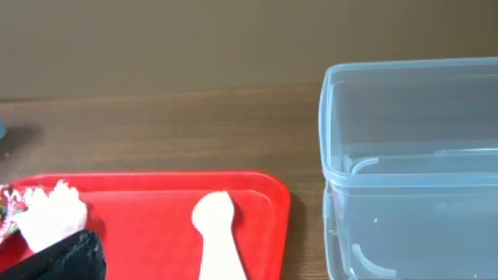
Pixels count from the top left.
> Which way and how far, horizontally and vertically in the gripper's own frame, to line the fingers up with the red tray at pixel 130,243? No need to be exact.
15 cm left; 19 cm down
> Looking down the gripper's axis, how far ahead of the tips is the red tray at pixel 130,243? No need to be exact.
20 cm
